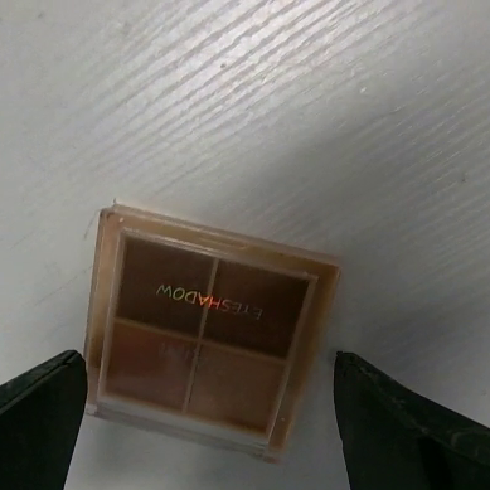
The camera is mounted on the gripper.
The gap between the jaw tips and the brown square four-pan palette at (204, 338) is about 0.008 metres.
